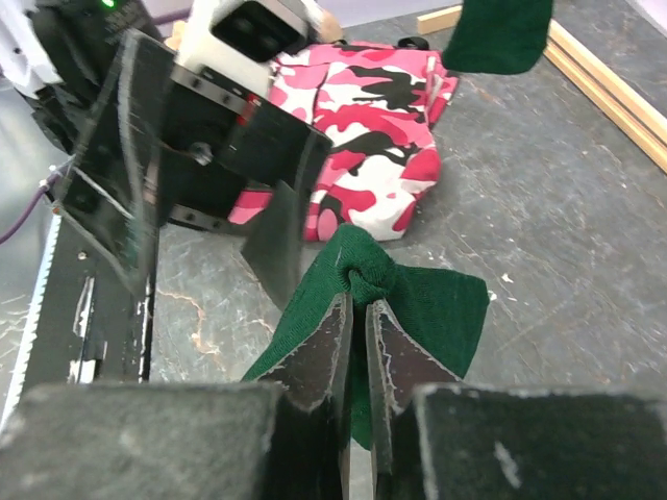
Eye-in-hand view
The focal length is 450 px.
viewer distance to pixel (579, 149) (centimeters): 50.1
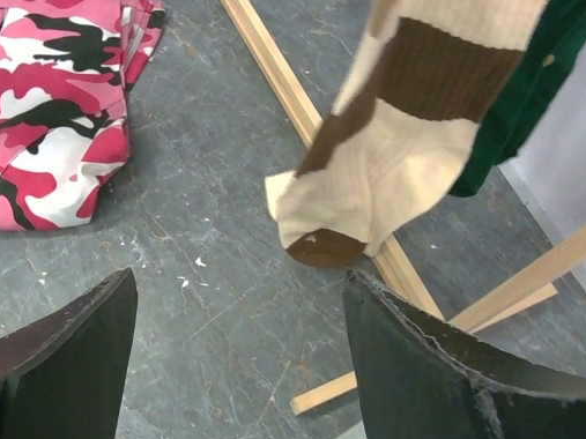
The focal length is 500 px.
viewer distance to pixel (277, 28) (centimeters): 63.5
